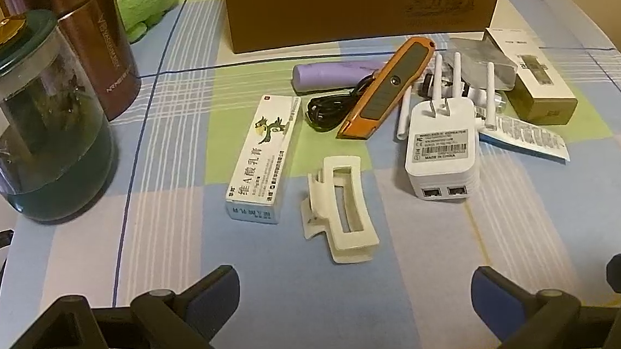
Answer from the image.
[request] Treating the image as a 2D array with row 0 at the bottom, is the white wifi extender near (x=444, y=126) in a lower-numbered row than the orange utility knife near (x=404, y=67)?
[reply] Yes.
[request] Would a gripper entering from the left border of the photo reach the white wifi extender near (x=444, y=126) sooner than one entering from the right border?
[reply] No.
[request] If the photo were rotated 180 degrees, which side would the white wifi extender near (x=444, y=126) end up on, right or left?
[reply] Left.
